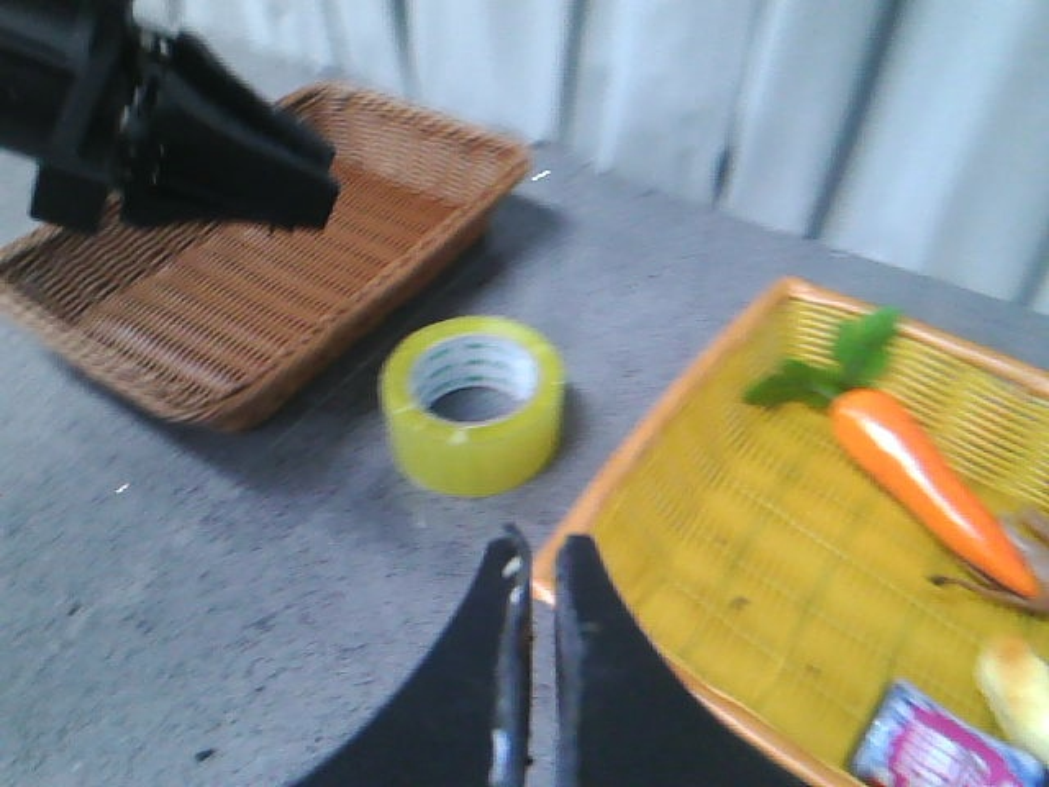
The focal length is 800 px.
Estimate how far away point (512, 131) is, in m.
0.774
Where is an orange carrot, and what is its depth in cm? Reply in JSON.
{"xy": [876, 430], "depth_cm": 46.7}
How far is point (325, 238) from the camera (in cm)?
65.2
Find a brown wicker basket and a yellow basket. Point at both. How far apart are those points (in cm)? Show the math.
Brown wicker basket: at (205, 320), depth: about 58.2 cm
Yellow basket: at (762, 561), depth: about 44.4 cm
Offset in the image plane: about 39.0 cm
Depth offset = 58.2 - 44.4 = 13.8 cm
Straight-line distance = sqrt(offset in the image plane^2 + depth offset^2) = sqrt(39.0^2 + 13.8^2) = 41.4 cm
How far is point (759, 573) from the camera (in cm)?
43.9
